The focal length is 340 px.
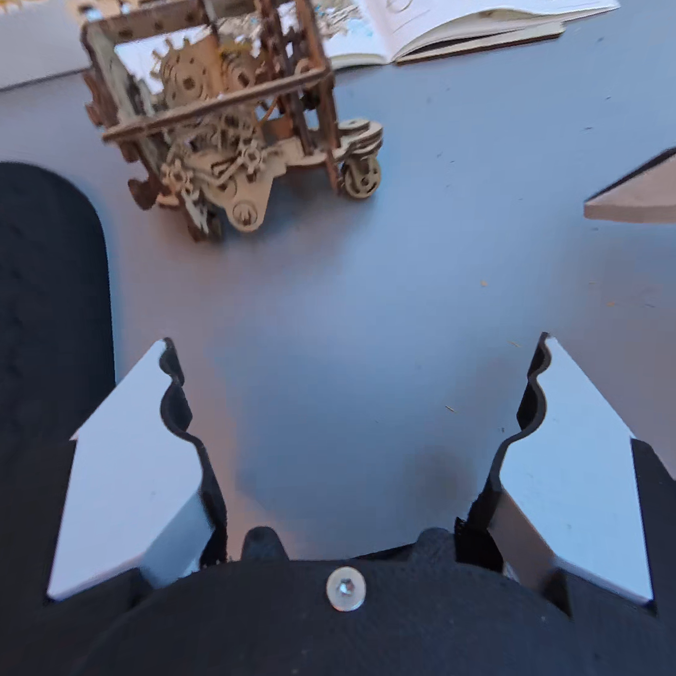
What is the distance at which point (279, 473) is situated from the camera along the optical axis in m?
0.145

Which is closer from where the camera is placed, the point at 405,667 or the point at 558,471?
the point at 405,667

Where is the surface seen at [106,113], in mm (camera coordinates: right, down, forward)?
(-77, -75, 123)

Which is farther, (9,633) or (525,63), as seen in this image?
(525,63)

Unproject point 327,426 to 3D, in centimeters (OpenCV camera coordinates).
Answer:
(-0.4, 4.0, 15.0)

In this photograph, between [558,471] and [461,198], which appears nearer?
[558,471]

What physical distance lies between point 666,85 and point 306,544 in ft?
1.035

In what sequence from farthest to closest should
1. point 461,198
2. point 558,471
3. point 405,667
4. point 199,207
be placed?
point 461,198
point 199,207
point 558,471
point 405,667

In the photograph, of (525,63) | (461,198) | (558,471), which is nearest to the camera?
(558,471)

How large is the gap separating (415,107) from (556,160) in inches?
3.31

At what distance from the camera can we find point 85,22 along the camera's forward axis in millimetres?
122

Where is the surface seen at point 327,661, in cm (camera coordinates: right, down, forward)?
(-0.1, 4.2, 4.1)

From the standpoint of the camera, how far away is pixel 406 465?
143 millimetres

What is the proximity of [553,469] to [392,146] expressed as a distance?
7.15 inches

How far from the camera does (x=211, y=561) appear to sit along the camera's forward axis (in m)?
0.135

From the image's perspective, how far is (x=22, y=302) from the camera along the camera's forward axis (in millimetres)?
153

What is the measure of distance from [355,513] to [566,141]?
22.5 centimetres

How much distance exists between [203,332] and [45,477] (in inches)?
3.81

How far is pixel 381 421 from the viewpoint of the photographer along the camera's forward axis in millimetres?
149

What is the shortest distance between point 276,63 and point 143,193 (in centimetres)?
7.4

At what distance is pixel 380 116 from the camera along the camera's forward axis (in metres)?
0.197

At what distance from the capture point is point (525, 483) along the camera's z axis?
66 mm

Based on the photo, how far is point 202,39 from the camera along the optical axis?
140mm
